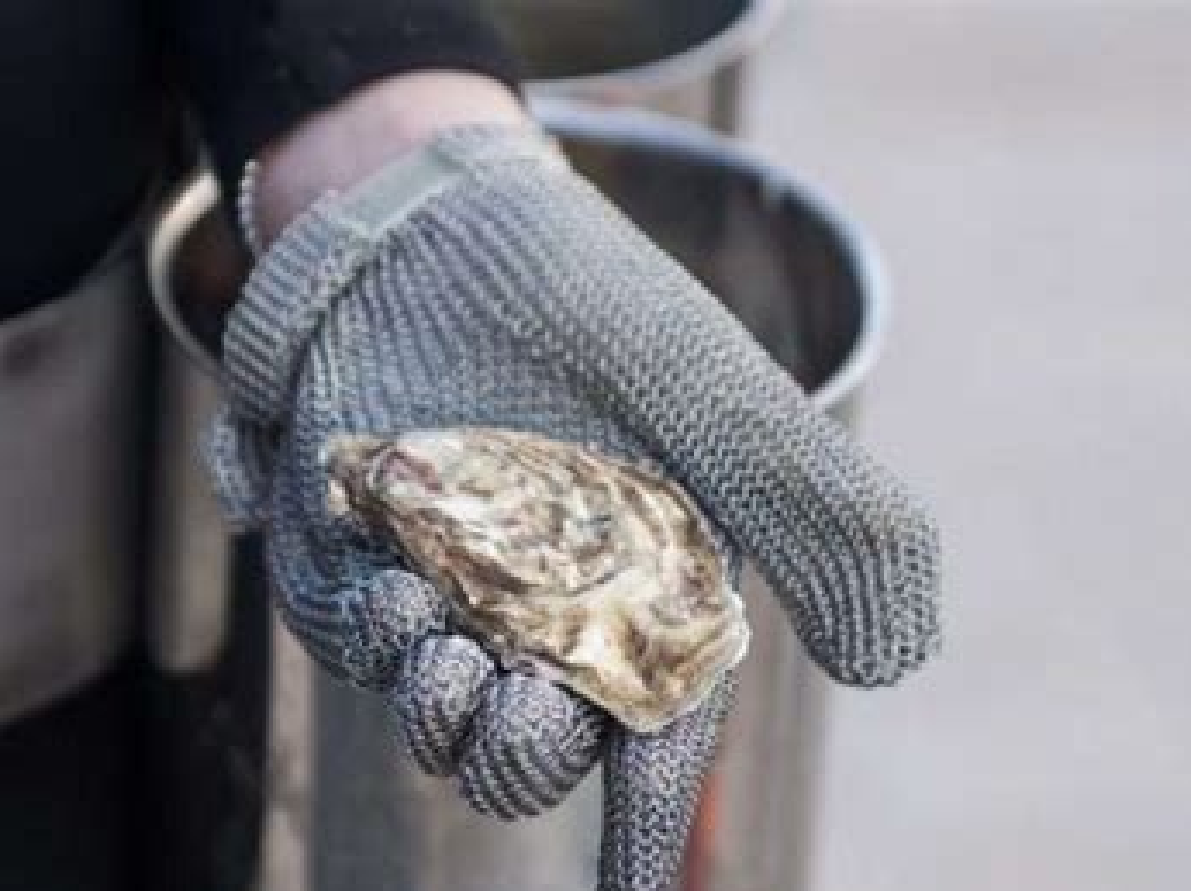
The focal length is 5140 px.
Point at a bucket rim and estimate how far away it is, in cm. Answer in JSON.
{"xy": [616, 136], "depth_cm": 146.5}
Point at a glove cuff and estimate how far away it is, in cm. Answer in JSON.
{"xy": [346, 253], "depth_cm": 118.2}
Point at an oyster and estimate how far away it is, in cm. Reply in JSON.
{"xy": [557, 561], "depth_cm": 110.5}
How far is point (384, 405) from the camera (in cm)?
115.4
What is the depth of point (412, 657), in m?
1.087
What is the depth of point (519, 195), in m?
1.173
